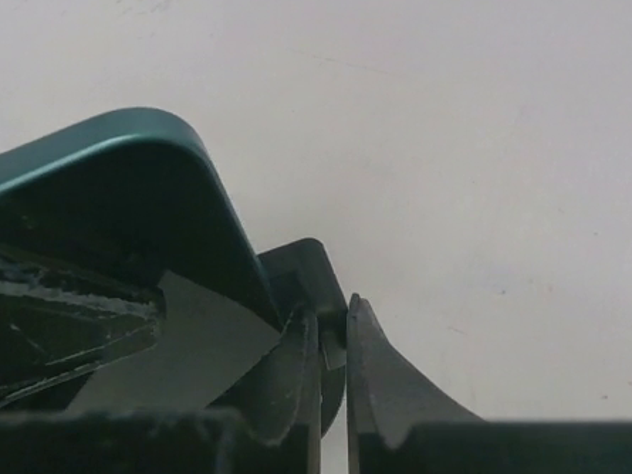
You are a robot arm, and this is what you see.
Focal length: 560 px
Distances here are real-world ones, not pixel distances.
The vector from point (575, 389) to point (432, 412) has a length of 26 cm.
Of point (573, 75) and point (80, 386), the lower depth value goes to point (80, 386).
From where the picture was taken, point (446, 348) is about 31 cm away.
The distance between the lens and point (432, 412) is 8 cm.
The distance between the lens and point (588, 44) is 42 cm.
